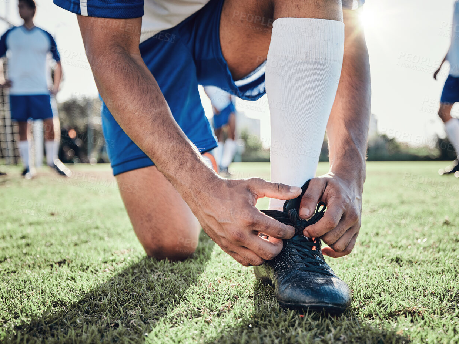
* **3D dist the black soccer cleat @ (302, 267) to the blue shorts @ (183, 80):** 49 centimetres.
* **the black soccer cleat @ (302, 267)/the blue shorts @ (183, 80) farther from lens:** The blue shorts.
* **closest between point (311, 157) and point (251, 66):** Point (311, 157).
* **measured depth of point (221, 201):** 45 centimetres.
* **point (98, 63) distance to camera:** 52 centimetres.
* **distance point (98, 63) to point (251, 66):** 40 centimetres.
